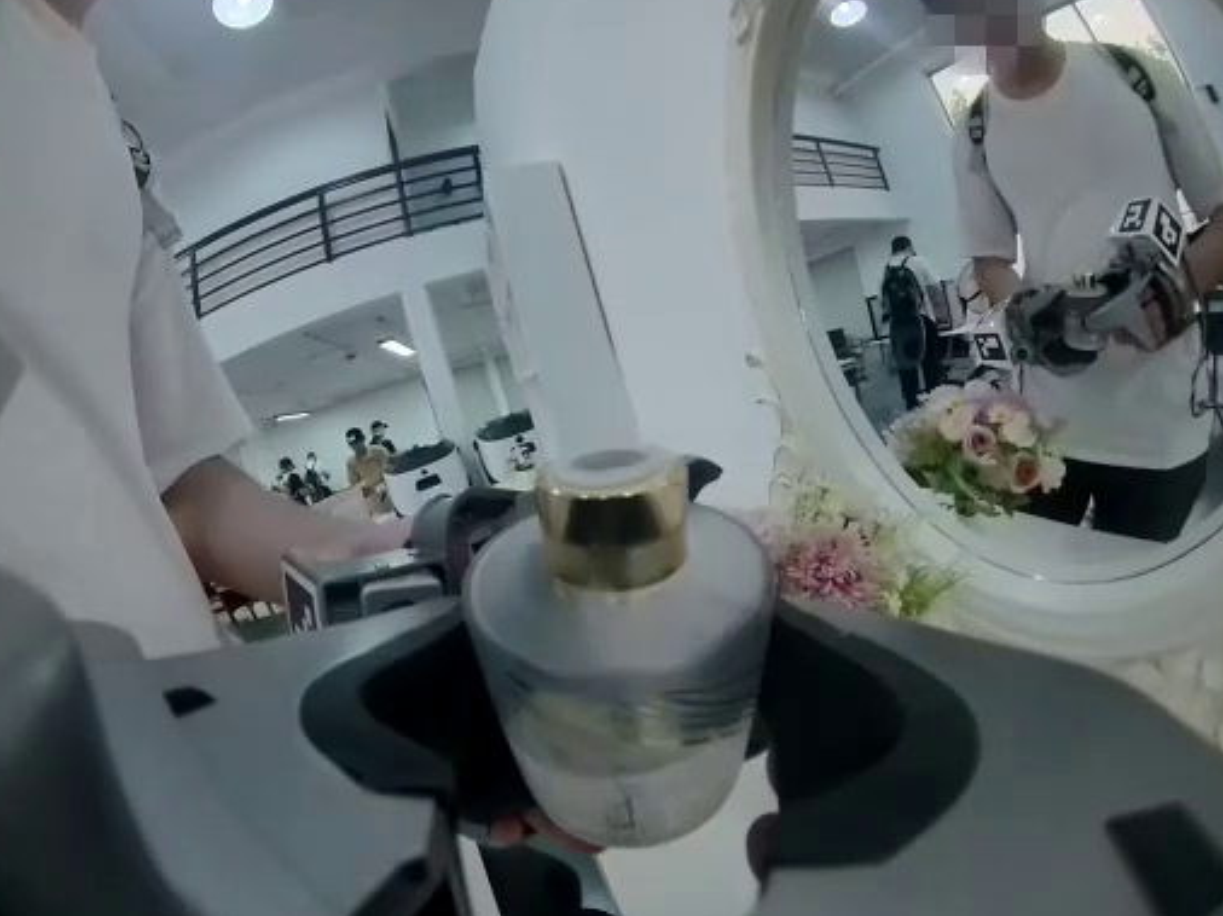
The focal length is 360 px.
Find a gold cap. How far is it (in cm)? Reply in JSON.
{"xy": [612, 506], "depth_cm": 5.9}
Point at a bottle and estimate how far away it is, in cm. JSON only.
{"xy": [617, 615], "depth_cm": 6.2}
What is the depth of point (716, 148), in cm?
37.8
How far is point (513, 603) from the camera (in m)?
0.07
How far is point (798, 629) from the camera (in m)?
0.06
